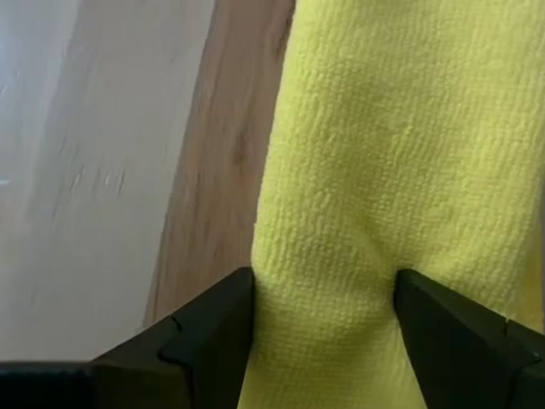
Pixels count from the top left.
lateral correction for the yellow cloth near column 422, row 79	Right.
the yellow cloth near column 422, row 79 axial distance ahead of gripper	14 mm.
